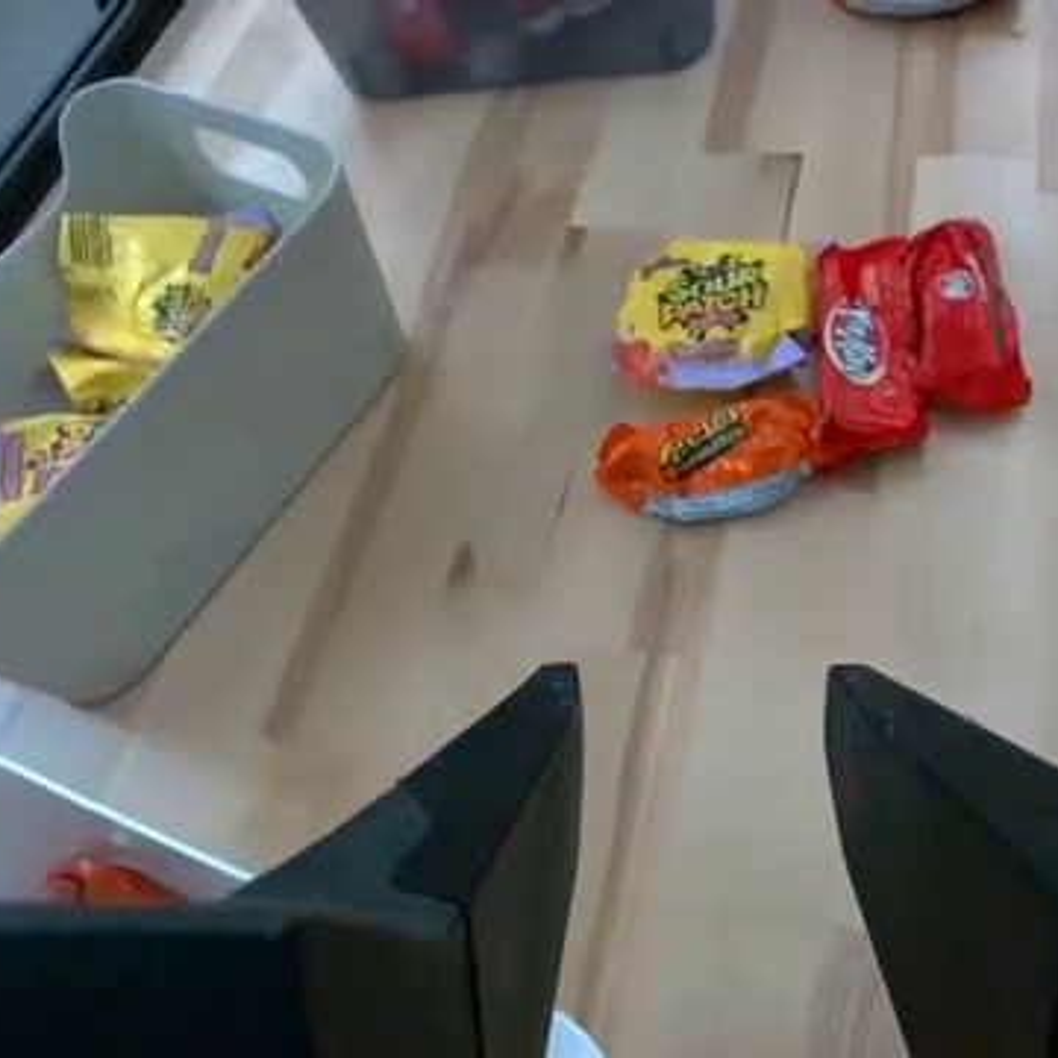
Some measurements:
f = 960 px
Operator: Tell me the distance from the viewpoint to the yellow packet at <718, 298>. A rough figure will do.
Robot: 33 centimetres.
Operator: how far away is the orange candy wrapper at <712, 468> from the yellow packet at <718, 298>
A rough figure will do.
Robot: 7 centimetres.
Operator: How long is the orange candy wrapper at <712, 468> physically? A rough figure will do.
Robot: 7 centimetres.
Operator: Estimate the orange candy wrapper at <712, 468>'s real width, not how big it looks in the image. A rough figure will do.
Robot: 3 centimetres.
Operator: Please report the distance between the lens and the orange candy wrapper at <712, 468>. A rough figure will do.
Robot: 29 centimetres.
